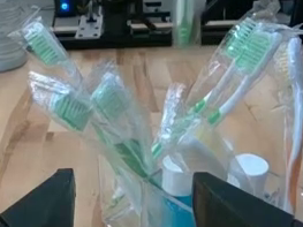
Looking at this photo, what's the depth of the point at (21,208)?
=> 0.077m
Report the point-to-point distance between the point at (13,162) and the point at (21,208).
=> 0.266m
How far away from the viewer does the point at (13,162) sit?
=> 0.323m
Please tell me the depth of the point at (38,193) as seen from the camera.
=> 0.085m
